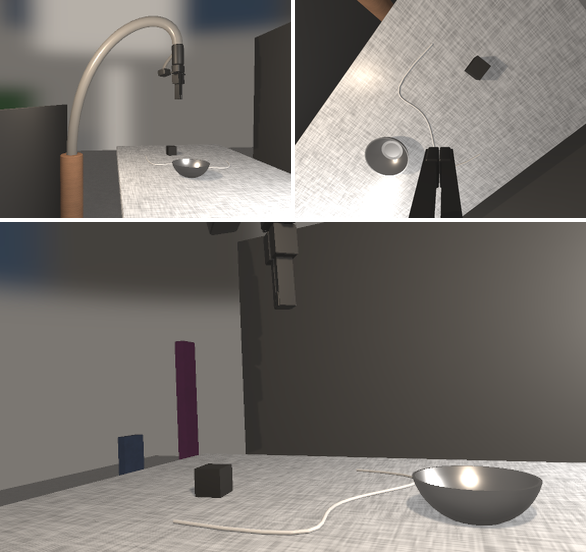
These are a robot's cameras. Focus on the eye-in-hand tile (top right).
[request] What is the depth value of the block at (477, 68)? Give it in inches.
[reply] 11.2 inches.
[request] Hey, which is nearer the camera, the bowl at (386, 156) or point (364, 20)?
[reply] The bowl at (386, 156).
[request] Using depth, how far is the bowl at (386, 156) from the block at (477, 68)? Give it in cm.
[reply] 35.1 centimetres.
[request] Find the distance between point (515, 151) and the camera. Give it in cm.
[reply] 37.4 centimetres.
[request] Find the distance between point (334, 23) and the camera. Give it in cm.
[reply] 49.3 centimetres.
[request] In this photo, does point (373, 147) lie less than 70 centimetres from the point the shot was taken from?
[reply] Yes.
